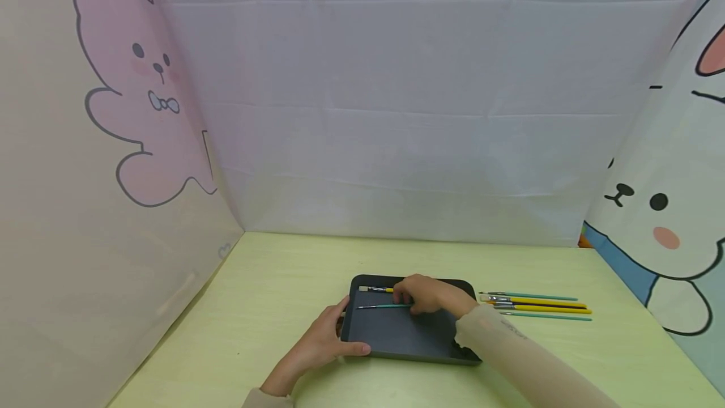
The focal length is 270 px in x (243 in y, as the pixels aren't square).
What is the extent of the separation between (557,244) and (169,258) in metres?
0.909

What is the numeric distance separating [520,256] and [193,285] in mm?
787

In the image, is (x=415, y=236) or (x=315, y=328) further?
(x=415, y=236)

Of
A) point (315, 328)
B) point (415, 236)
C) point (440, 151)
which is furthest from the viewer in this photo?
point (415, 236)

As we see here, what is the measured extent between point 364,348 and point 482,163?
0.469 metres

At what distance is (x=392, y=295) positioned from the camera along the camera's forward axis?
591 mm

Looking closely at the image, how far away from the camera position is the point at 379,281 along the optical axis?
2.102 feet

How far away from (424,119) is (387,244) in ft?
1.226

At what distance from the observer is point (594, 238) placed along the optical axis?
686 millimetres

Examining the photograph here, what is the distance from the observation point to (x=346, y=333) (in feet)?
1.755

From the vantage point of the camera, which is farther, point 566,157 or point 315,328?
point 566,157

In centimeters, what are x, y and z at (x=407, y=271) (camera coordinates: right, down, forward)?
(10.5, 18.4, 66.0)

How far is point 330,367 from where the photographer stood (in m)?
0.479

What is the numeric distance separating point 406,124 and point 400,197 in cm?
19.2

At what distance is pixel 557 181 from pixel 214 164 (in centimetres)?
85.0

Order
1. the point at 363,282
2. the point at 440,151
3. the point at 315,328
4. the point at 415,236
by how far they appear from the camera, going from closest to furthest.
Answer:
1. the point at 315,328
2. the point at 440,151
3. the point at 363,282
4. the point at 415,236

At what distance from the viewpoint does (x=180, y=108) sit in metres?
0.599

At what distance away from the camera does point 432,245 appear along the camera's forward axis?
73.4cm

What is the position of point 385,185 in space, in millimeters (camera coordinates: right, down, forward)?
(49, -48, 625)

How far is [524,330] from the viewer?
52.4 cm

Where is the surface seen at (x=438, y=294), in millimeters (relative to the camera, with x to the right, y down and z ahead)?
(128, 172, 463)

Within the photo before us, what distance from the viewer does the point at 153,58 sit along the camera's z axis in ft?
1.711

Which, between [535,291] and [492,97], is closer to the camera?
[492,97]
